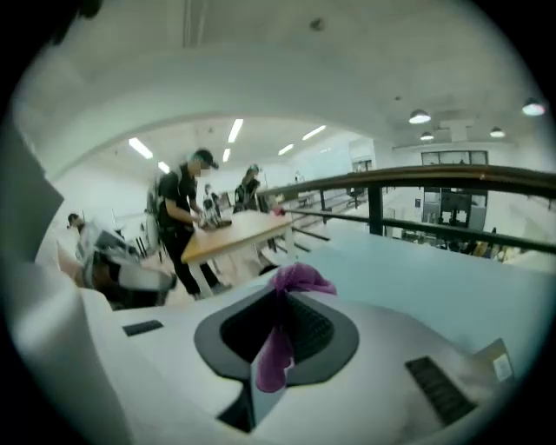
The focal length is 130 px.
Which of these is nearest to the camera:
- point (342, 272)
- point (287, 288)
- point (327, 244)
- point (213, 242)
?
point (287, 288)

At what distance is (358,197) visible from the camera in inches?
128.18

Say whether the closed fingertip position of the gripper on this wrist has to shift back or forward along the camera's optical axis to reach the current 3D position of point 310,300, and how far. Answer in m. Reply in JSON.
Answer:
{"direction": "back", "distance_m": 0.030}

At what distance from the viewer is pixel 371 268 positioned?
309 millimetres

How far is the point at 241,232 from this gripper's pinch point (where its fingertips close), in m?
0.889

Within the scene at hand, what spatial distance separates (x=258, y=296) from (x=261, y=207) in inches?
70.16

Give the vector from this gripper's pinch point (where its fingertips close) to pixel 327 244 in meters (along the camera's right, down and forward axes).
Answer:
(0.202, 0.050, 0.395)

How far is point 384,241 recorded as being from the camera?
40.4 cm

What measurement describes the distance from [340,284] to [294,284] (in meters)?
0.258

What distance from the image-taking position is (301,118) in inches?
82.05

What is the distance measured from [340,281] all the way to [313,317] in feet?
0.958

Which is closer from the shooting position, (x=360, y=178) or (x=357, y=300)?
(x=357, y=300)

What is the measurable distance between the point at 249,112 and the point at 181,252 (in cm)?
205.3

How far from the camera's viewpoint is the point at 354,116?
2421mm

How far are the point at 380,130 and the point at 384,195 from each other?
2.110 m

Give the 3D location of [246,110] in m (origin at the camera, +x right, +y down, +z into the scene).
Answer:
(-0.483, -1.624, 1.607)

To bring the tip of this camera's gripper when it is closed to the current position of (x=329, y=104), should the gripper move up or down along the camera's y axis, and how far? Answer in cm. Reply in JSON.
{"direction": "up", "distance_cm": 239.7}

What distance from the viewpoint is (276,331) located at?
9.5 centimetres

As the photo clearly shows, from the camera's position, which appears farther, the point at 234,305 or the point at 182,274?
the point at 182,274

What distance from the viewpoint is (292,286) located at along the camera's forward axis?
0.103m

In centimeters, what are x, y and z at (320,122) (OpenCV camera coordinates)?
(85.8, -199.6, 227.2)

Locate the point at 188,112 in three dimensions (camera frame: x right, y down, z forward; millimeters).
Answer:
(-1219, -1436, 1259)

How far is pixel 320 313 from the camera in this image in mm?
62

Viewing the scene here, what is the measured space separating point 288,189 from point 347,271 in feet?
2.943

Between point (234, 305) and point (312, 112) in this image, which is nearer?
point (234, 305)

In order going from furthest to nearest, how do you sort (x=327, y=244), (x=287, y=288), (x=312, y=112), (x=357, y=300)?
(x=312, y=112), (x=327, y=244), (x=357, y=300), (x=287, y=288)

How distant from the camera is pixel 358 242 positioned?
45.6 centimetres
